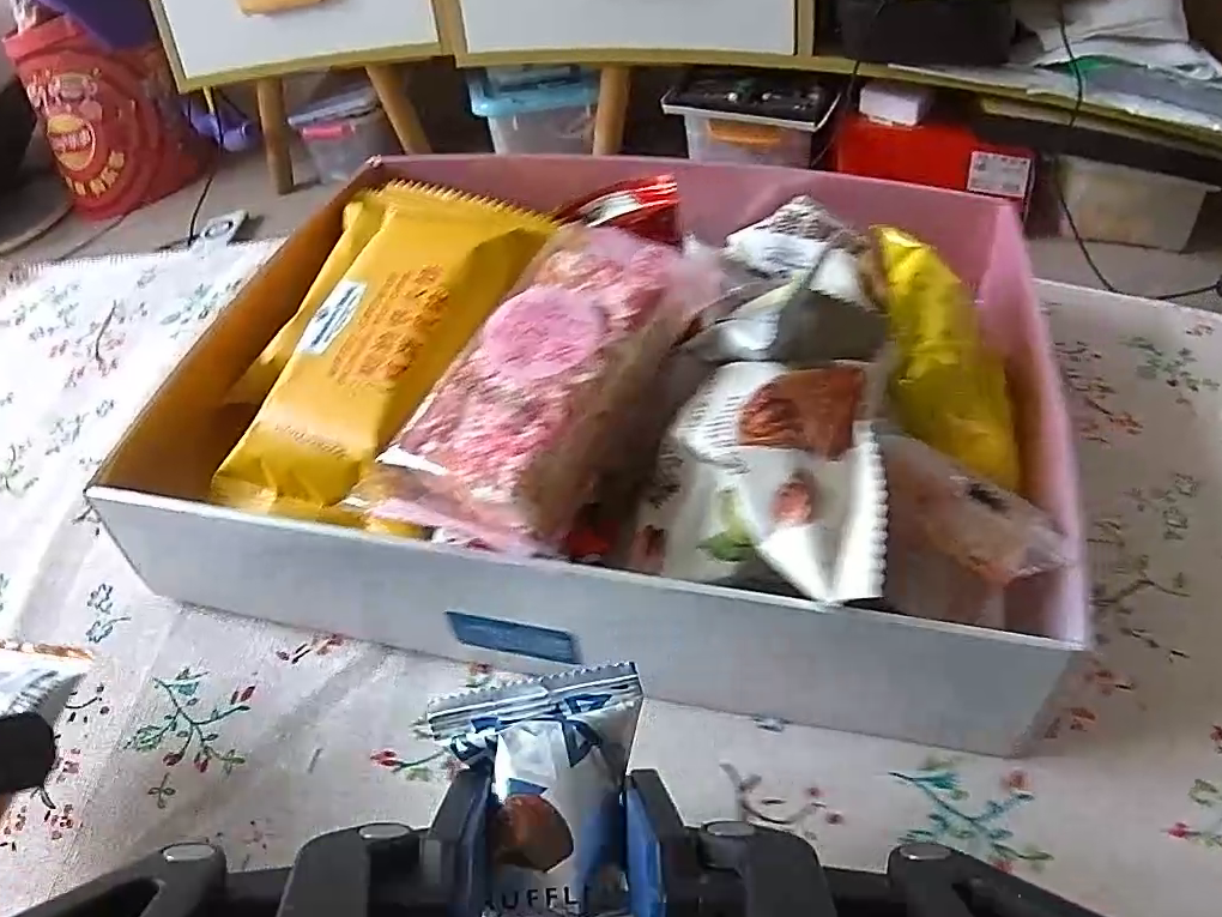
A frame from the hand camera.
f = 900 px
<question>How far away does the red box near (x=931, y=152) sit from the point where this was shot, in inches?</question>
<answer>That's 32.8 inches.</answer>
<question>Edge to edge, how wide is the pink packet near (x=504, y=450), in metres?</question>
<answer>About 0.041 metres across.</answer>
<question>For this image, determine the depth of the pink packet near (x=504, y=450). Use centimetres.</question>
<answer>I'd estimate 18.8 centimetres.</answer>
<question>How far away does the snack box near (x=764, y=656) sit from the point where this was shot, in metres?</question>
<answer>Close to 0.185 metres.</answer>
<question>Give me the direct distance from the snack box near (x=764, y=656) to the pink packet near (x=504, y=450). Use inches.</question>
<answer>I'd say 2.8 inches.</answer>
